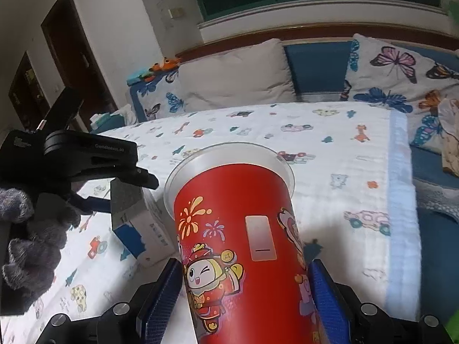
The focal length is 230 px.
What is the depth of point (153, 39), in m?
1.25
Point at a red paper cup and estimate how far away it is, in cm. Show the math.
Location: (227, 198)
Edges: (184, 273), (302, 246)
Apparent size = √((302 − 184)² + (273 − 246)²) = 121 px
True size ≈ 5.9 cm
Depth = focal length × true size / apparent size = 230 × 5.9 / 121 = 11.2 cm
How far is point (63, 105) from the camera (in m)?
0.15
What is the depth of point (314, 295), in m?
0.10
